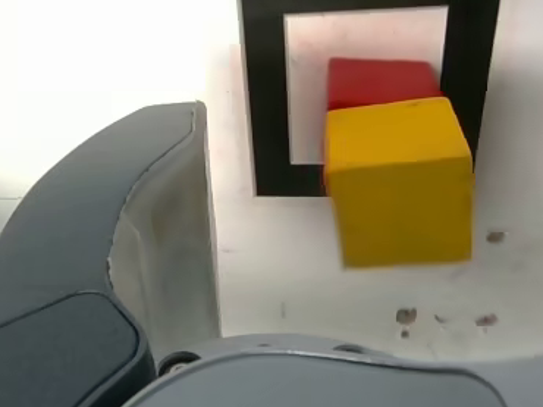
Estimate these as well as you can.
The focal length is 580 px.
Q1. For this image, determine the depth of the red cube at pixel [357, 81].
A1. 21.9 centimetres

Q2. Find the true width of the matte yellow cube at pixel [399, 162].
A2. 4.3 centimetres

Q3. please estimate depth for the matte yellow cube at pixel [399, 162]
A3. 17.2 centimetres

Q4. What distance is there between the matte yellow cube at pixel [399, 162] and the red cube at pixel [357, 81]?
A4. 5.6 centimetres

